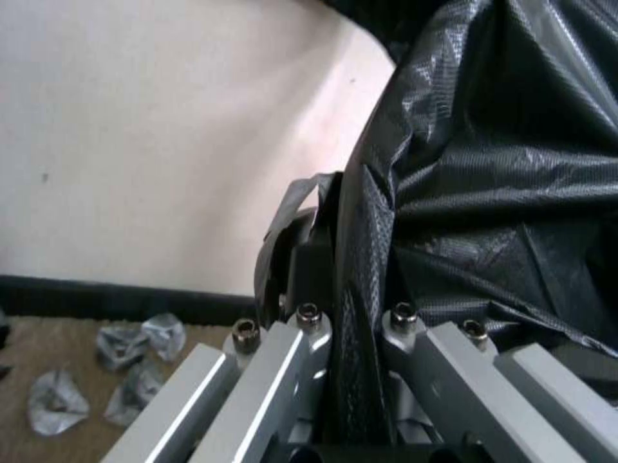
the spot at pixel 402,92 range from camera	12.9 cm.
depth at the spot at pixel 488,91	14.9 cm.
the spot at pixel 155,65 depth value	28.3 cm.
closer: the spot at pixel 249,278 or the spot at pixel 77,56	The spot at pixel 77,56.
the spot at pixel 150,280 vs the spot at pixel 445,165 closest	The spot at pixel 445,165.
